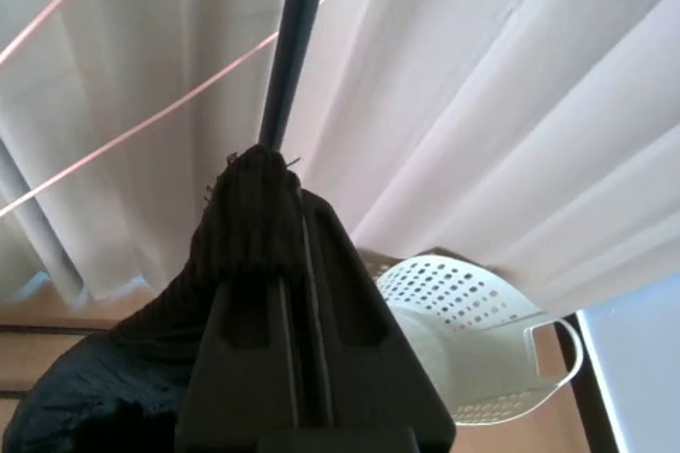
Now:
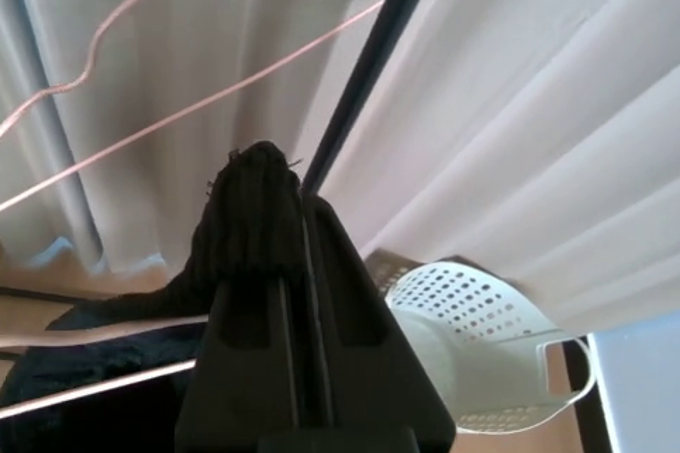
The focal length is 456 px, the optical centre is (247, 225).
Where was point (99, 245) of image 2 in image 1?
[76, 275]
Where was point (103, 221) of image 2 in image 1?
[76, 250]
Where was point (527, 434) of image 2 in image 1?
[526, 417]
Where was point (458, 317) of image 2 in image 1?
[445, 308]
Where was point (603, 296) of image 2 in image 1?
[584, 273]
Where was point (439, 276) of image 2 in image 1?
[421, 269]
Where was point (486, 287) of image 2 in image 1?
[468, 276]
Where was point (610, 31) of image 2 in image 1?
[541, 19]
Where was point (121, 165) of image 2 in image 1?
[84, 189]
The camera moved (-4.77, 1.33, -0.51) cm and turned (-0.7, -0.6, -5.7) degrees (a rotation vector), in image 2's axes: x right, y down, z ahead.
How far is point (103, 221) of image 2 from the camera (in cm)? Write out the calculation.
Same point in image 1: (76, 250)
Lens distortion: small
Corrected for the turn = (76, 250) rotated by (0.7, 0.6, 5.7) degrees = (80, 228)
Parallax in x = 80 - 103 = -23 px
Pixels from centre = 80 - 247 = -167 px
Depth = (focal length * move right - pixels from centre * move ahead) / parallax = (456 * (-4.77) - (-167) * (-0.51)) / (-23) = (-2175.12 - 85.17) / (-23) = -2260.29 / (-23) = 98.3 cm
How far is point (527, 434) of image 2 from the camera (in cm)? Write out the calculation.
Same point in image 1: (526, 417)
Lens distortion: small
Corrected for the turn = (526, 417) rotated by (0.7, 0.6, 5.7) degrees = (511, 439)
Parallax in x = 511 - 527 = -16 px
Pixels from centre = 511 - 247 = 264 px
Depth = (focal length * move right - pixels from centre * move ahead) / parallax = (456 * (-4.77) - 264 * (-0.51)) / (-16) = (-2175.12 - (-134.64)) / (-16) = -2040.48 / (-16) = 127.5 cm
